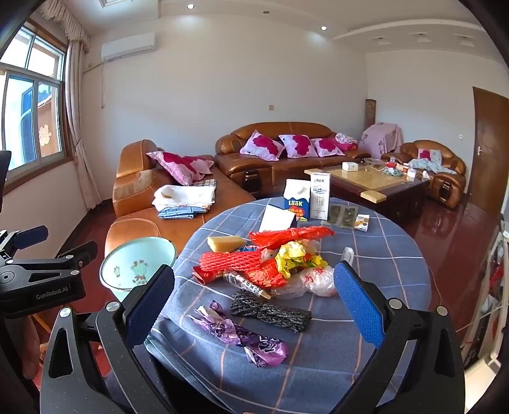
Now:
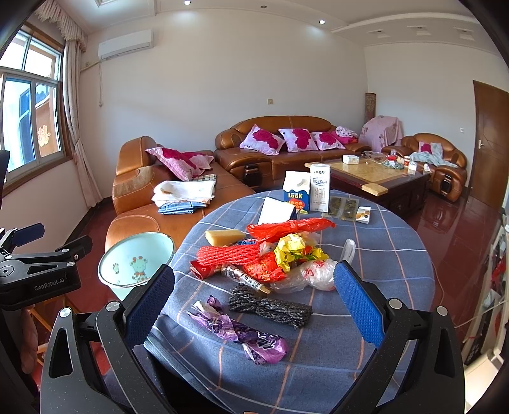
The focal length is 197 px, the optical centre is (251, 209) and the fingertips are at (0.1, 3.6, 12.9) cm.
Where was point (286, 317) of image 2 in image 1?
[286, 322]
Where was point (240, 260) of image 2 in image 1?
[242, 266]
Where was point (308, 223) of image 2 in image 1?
[308, 231]
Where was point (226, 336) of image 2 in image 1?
[228, 339]
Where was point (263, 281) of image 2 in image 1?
[265, 287]
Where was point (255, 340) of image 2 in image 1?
[256, 344]
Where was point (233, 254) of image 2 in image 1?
[235, 260]
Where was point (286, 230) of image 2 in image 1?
[287, 238]
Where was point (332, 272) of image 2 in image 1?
[331, 278]
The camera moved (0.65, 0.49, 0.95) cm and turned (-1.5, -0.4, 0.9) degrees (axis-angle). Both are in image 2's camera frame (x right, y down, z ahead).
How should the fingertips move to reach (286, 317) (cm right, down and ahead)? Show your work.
Same point in image 1: (286, 322)
Lens distortion: too large to triangulate
Depth: about 23.0 cm
Right of the camera: about 4.6 cm
Down from the camera: about 14.4 cm
From the fingertips = (right, down, depth) - fingertips = (4.6, 14.4, 23.0) - (0.1, 3.6, 12.9) = (4.5, 10.8, 10.1) cm
Between the fingers? no
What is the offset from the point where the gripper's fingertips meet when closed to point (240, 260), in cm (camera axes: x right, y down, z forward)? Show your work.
Same point in image 1: (242, 266)
Lens distortion: small
Without the rotation = (242, 266) rotated by (1.5, 0.4, -0.9) degrees = (244, 261)
Shift in x = 244 - 240 = 4 px, too small to triangulate
Depth: about 31.8 cm
Right of the camera: about -1.8 cm
Down from the camera: about 8.4 cm
From the fingertips = (right, down, depth) - fingertips = (-1.8, 8.4, 31.8) - (0.1, 3.6, 12.9) = (-1.9, 4.8, 18.9) cm
Between the fingers? no
